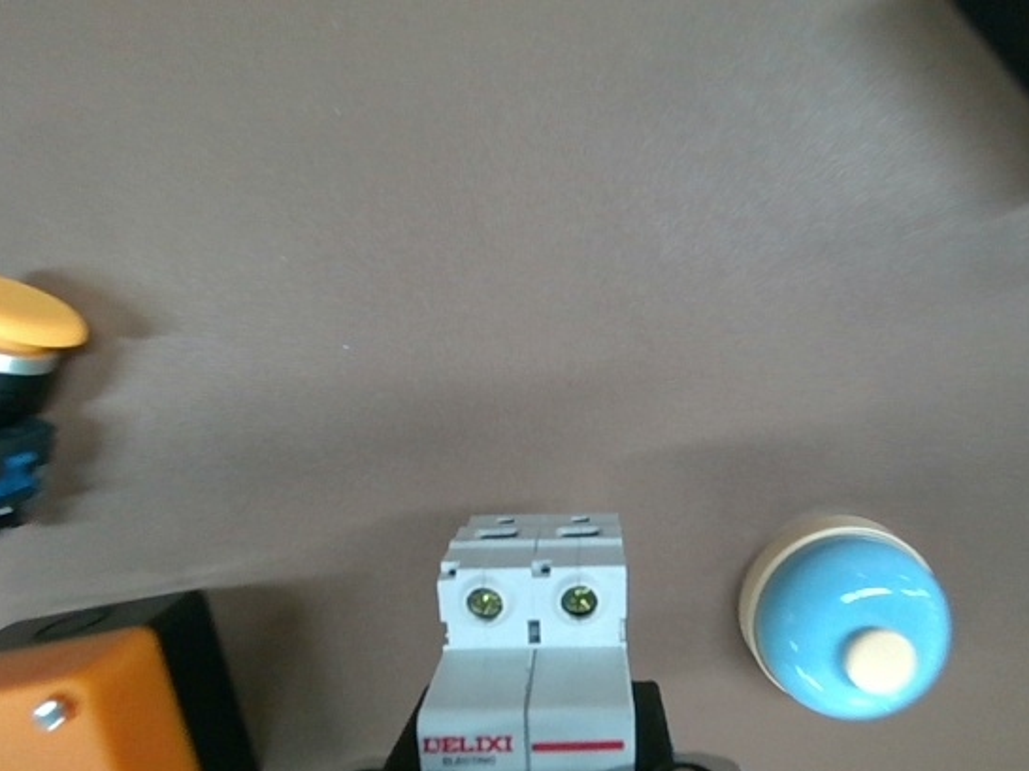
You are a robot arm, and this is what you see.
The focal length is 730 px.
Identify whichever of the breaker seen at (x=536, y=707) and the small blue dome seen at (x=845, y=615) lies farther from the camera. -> Between the breaker seen at (x=536, y=707) and the small blue dome seen at (x=845, y=615), the object deeper in the scene is the small blue dome.
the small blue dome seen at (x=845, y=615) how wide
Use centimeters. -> The width of the small blue dome seen at (x=845, y=615) is 6.3 centimeters.
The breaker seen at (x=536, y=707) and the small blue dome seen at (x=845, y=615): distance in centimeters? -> A string stretched from the breaker seen at (x=536, y=707) to the small blue dome seen at (x=845, y=615) would measure 12.5 centimeters.
